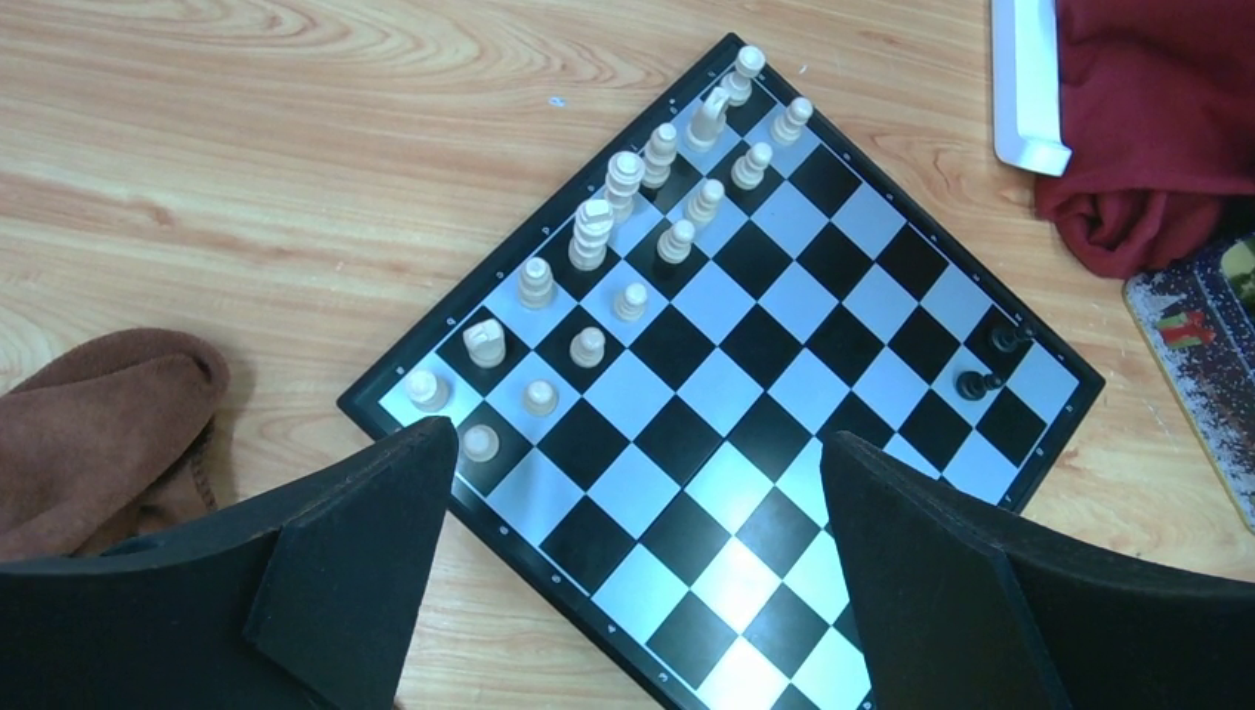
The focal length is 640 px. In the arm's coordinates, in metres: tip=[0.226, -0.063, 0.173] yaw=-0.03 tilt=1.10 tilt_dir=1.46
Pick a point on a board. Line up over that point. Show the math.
Board: pixel (770, 372)
Where the gripper would land: (585, 472)
Error right in the picture ≈ 0.089 m
Error up in the picture ≈ 0.051 m
Picture right, in the arm's axes = (cos(yaw), sin(yaw)) = (cos(-0.03), sin(-0.03)) = (1.000, -0.030)
Picture up, in the arm's axes = (-sin(yaw), cos(yaw)) = (0.030, 1.000)
Move = error right × picture right + error up × picture up = 0.089 × (1.000, -0.030) + 0.051 × (0.030, 1.000) = (0.091, 0.048) m
Target = tip + move = (0.226, -0.063) + (0.091, 0.048) = (0.317, -0.015) m
Length of the move = √(0.091² + 0.048²) = 0.103 m
Lined up already (within 0.02 m)? 0.103 ≥ 0.02, so no
